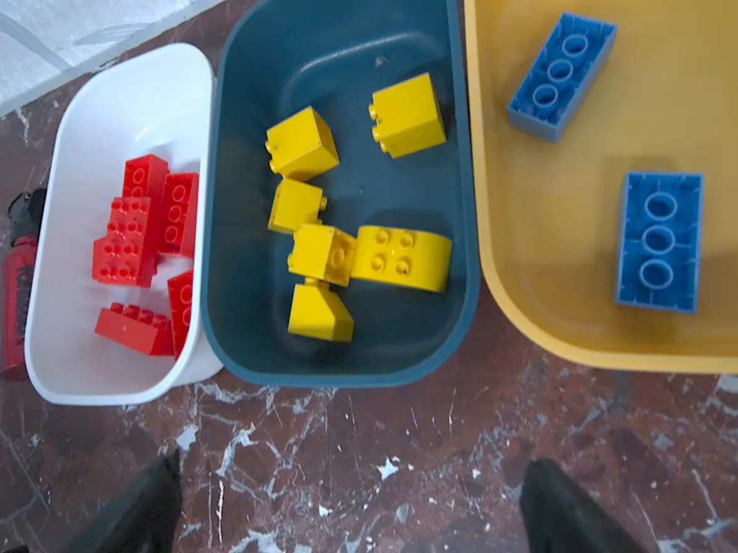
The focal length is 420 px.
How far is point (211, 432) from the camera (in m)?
0.311
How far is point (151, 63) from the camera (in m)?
0.341
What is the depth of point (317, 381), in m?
0.217
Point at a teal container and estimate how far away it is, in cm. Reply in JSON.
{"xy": [354, 29], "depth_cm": 31.6}
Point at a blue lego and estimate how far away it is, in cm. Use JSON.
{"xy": [568, 65], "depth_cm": 24.5}
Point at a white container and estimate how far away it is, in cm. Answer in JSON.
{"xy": [141, 110], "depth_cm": 38.4}
